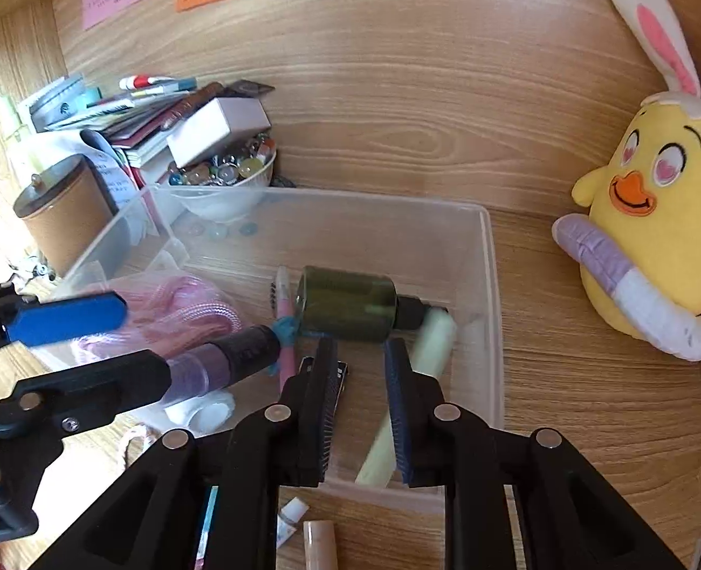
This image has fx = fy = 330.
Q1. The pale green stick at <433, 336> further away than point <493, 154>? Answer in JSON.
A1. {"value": false}

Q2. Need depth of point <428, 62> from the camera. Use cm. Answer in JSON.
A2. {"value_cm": 21.9}

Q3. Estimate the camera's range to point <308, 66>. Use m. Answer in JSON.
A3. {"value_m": 0.249}

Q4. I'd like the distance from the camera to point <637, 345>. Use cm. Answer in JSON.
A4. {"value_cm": 18.5}

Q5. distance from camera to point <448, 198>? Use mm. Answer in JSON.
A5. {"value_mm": 308}

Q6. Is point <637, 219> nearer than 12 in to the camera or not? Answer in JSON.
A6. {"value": true}

